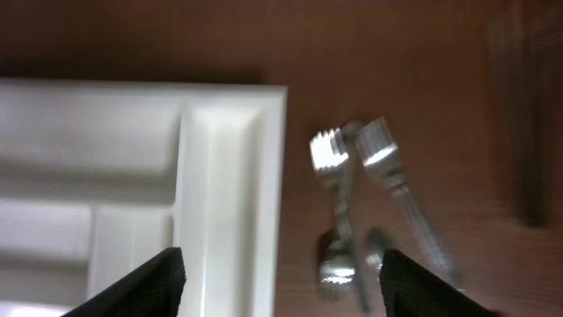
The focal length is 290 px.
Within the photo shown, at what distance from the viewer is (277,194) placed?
26.2 centimetres

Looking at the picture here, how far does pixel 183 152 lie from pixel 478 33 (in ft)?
1.098

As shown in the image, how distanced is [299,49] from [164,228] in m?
0.249

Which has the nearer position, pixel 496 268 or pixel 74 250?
pixel 496 268

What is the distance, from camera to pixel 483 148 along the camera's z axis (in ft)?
0.976

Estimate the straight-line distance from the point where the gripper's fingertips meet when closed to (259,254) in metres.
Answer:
0.175

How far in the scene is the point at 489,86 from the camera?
0.301 meters

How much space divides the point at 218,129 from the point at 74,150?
0.173 metres

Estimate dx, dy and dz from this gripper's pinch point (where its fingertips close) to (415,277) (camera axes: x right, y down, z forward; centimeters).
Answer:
(3.5, -0.5, -2.3)

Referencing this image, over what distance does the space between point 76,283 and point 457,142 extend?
1.444 feet

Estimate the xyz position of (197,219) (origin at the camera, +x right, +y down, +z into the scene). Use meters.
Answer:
(-0.085, 0.065, 0.298)

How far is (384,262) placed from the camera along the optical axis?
92mm

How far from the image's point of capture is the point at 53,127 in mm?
332

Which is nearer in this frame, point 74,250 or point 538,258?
point 538,258

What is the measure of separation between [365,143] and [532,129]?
6.82 inches

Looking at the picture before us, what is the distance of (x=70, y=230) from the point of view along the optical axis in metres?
0.323

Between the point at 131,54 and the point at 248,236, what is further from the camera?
the point at 131,54

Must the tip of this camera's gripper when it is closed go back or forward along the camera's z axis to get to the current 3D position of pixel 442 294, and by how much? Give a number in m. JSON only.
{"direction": "back", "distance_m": 0.032}

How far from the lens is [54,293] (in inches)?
11.71

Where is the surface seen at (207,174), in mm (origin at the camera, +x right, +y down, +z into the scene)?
(-77, 19, 308)

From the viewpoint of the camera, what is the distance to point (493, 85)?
0.301 meters

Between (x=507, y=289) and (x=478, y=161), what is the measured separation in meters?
0.132

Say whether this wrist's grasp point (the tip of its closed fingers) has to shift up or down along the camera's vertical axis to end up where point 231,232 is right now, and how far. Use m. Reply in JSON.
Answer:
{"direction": "down", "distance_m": 0.047}

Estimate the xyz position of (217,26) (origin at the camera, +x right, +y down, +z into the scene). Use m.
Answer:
(-0.071, -0.151, 0.328)

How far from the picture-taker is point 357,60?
0.313m
